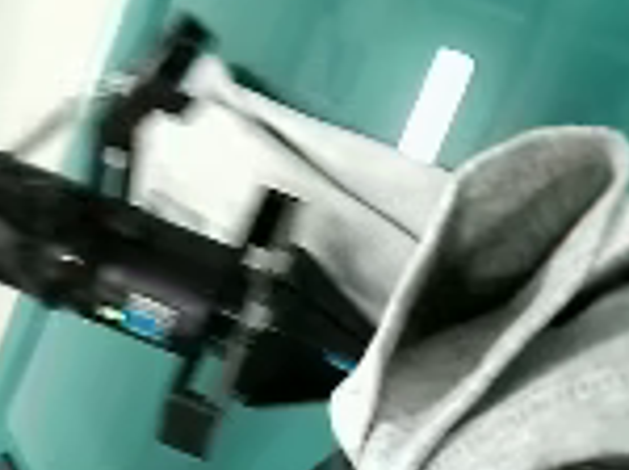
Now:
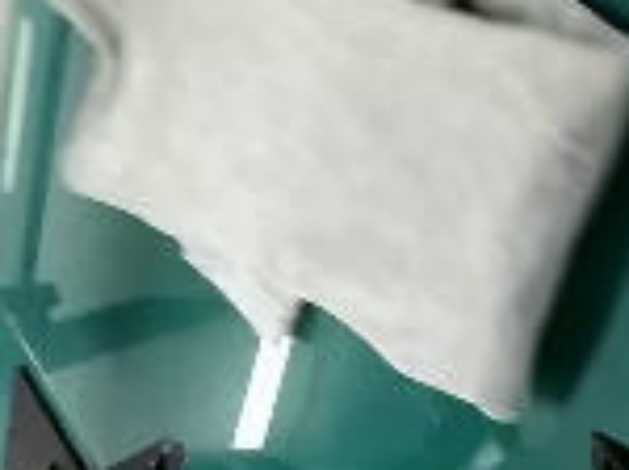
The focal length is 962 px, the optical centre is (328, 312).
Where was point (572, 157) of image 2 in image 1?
[425, 192]
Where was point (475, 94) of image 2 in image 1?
[378, 163]
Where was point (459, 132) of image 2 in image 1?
[366, 184]
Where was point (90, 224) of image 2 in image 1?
hidden
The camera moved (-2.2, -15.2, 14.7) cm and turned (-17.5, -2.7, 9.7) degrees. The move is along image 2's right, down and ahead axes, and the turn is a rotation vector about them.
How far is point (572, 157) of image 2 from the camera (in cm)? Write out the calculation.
In image 1: (425, 192)
Lens distortion: small
With the camera's turn undone = (425, 192) rotated by (17.5, 2.7, -9.7) degrees = (432, -150)
Shift in y = -150 - 157 = -307 px
Pixels from centre = -150 - 312 = -462 px
Depth = (focal length * move down - pixels from centre * move ahead) / shift = (962 * (-15.2) - (-462) * 14.7) / (-307) = (-14622.4 - (-6791.4)) / (-307) = -7831 / (-307) = 25.5 cm
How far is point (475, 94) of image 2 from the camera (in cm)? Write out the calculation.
In image 1: (378, 163)
Lens distortion: small
With the camera's turn undone = (378, 163) rotated by (17.5, 2.7, -9.7) degrees = (376, -175)
Shift in y = -175 - 94 = -269 px
Pixels from centre = -175 - 312 = -487 px
Depth = (focal length * move down - pixels from centre * move ahead) / shift = (962 * (-15.2) - (-487) * 14.7) / (-269) = (-14622.4 - (-7158.9)) / (-269) = -7463.5 / (-269) = 27.7 cm
